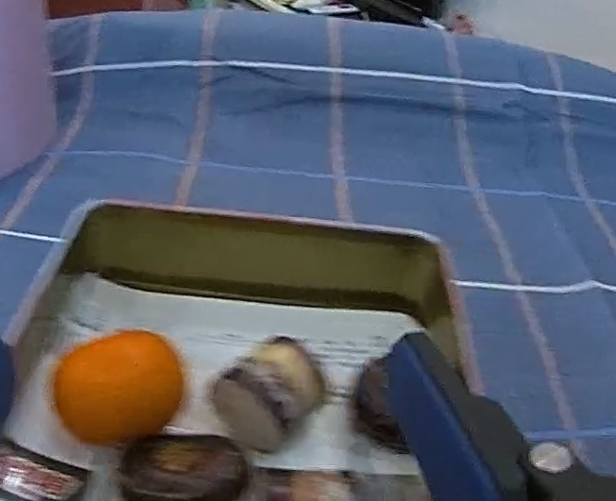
Question: Which is further into the scene, the surface at (330,118) or the surface at (154,174)?
Answer: The surface at (330,118) is the farther one.

Question: Which is further into the scene, the surface at (82,269) or the surface at (110,32)?
Answer: The surface at (110,32) is the farther one.

Question: Which is further into the scene, the surface at (29,424) or the surface at (580,215)?
Answer: The surface at (580,215) is the farther one.

Question: In this picture, how far from the camera is the surface at (372,299)?
Answer: Maybe 257 millimeters.

Question: Distance from the surface at (110,32) to the surface at (330,118)?
Answer: About 175 millimeters, straight-line.

